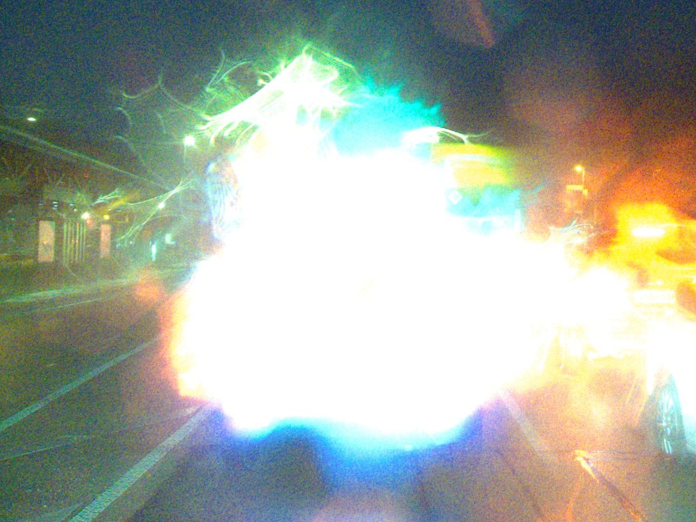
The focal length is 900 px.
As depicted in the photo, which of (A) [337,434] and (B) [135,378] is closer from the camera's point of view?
(A) [337,434]

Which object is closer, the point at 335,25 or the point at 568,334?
the point at 335,25

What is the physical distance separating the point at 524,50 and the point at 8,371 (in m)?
41.7

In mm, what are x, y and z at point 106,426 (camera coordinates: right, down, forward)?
(-1978, 1291, 7545)

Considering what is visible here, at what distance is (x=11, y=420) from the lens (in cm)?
779

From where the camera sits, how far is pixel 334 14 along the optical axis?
5467 mm

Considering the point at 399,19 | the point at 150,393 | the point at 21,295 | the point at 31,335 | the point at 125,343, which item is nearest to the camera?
the point at 399,19

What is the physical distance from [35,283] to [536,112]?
102ft

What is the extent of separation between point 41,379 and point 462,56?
4141 centimetres

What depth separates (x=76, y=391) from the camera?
9.18m

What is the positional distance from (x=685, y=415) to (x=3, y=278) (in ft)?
65.8

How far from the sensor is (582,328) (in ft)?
32.0

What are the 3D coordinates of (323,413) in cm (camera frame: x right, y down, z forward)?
(-15, 89, 557)

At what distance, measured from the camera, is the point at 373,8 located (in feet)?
17.9

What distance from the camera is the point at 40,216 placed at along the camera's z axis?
31557mm

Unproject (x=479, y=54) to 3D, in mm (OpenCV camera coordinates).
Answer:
(7213, -10809, 48504)

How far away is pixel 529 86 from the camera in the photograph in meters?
48.5

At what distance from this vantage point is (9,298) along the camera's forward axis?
22659 millimetres

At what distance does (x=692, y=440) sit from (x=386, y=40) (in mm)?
3160

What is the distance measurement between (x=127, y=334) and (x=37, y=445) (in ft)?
26.9

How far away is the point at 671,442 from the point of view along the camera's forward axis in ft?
19.9

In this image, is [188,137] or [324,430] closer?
[324,430]

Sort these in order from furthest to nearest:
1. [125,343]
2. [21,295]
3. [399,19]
[21,295] > [125,343] > [399,19]
